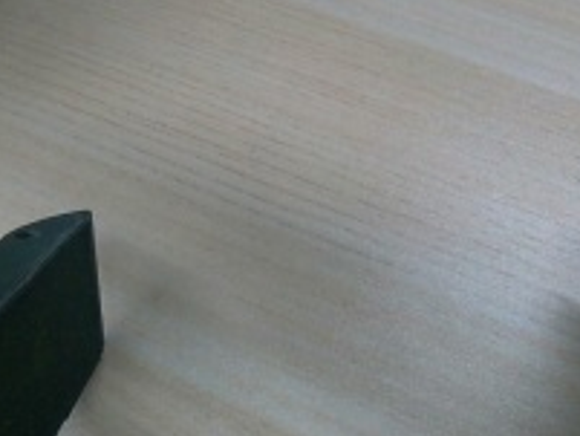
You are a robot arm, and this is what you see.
- depth reading for the point at column 474, row 408: 9.6 centimetres.
- depth reading for the point at column 238, row 189: 11.4 centimetres.
- depth reading for the point at column 385, row 339: 10.1 centimetres.
- depth reading for the point at column 240, row 229: 11.1 centimetres.
